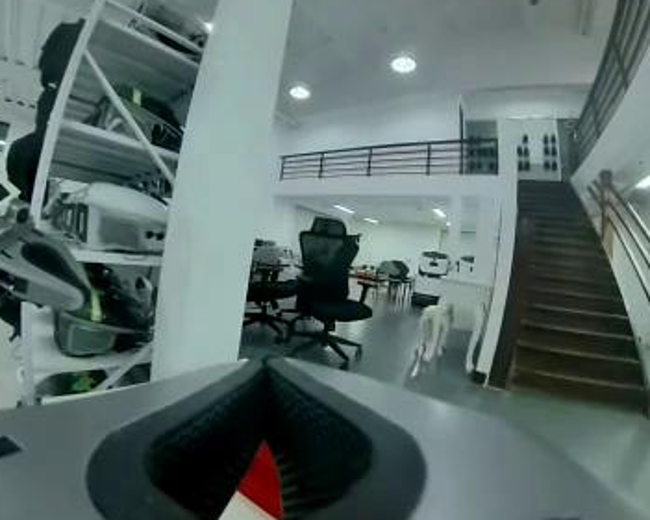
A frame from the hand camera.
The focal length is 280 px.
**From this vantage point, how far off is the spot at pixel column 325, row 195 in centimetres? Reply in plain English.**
Looking through the camera, the spot at pixel column 325, row 195 is about 703 centimeters away.

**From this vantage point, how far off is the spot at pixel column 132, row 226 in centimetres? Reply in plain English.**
Looking through the camera, the spot at pixel column 132, row 226 is about 87 centimeters away.

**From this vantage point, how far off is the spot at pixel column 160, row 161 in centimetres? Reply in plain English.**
Looking through the camera, the spot at pixel column 160, row 161 is about 86 centimeters away.

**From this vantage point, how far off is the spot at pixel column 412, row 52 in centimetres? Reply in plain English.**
Looking through the camera, the spot at pixel column 412, row 52 is about 520 centimeters away.

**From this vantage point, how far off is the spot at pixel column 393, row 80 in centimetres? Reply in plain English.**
Looking through the camera, the spot at pixel column 393, row 80 is about 599 centimeters away.

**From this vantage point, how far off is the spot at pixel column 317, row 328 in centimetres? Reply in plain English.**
Looking through the camera, the spot at pixel column 317, row 328 is about 293 centimeters away.

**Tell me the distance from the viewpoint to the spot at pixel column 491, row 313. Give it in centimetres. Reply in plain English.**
Judging by eye, the spot at pixel column 491, row 313 is 213 centimeters from the camera.

